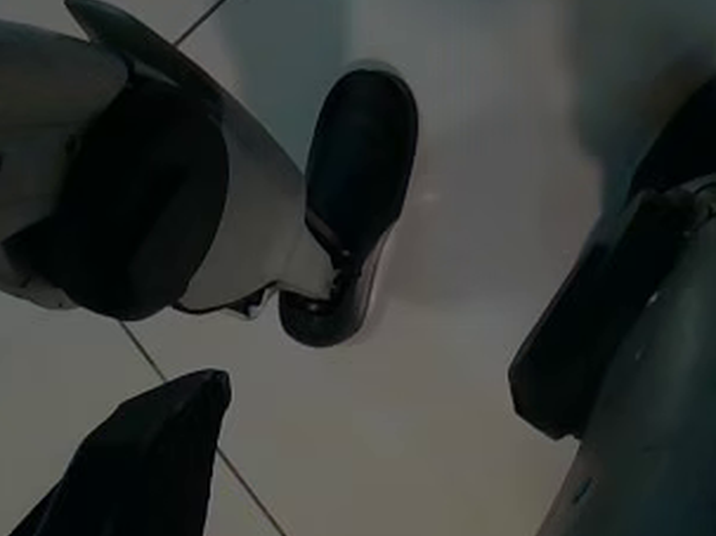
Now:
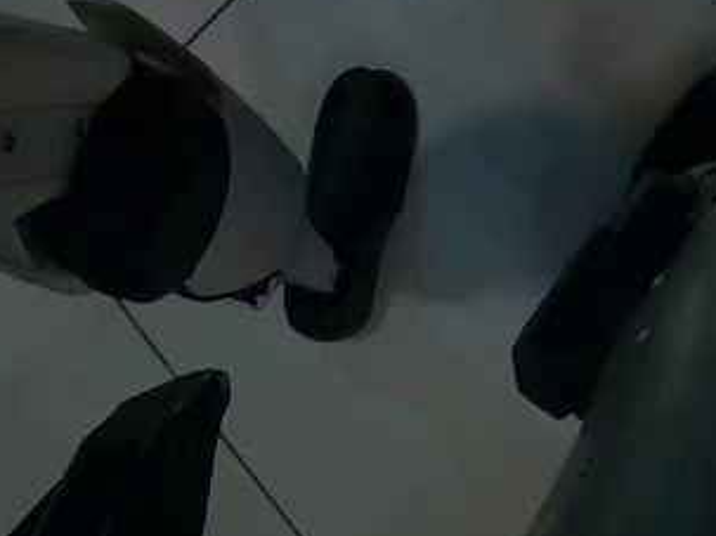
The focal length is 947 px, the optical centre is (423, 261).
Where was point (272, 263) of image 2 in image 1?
[268, 273]
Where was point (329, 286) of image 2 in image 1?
[325, 293]
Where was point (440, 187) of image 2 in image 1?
[437, 192]
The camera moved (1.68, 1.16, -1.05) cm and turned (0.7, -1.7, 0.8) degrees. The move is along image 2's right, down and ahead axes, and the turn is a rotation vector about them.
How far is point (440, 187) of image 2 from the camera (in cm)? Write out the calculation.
In image 1: (437, 192)
Lens distortion: small
With the camera's turn undone = (437, 192) rotated by (-0.7, 1.7, -0.8) degrees = (464, 203)
Parallax in x = 464 - 440 = 24 px
Pixels from centre = 464 - 423 = 41 px
Depth = (focal length * move right - pixels from centre * move ahead) / parallax = (947 * 1.68 - 41 * (-1.05)) / 24 = (1590.96 - (-43.05)) / 24 = 1634.01 / 24 = 68.1 cm
